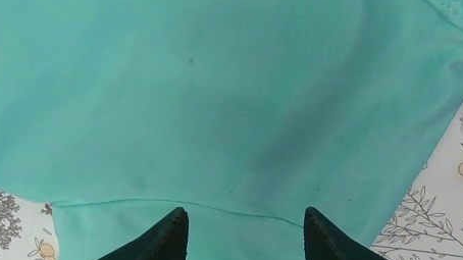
sideways move to the mint shirt at [242, 70]: left: 0.2 cm
end effector to the mint shirt at [242, 70] axial: 8.5 cm
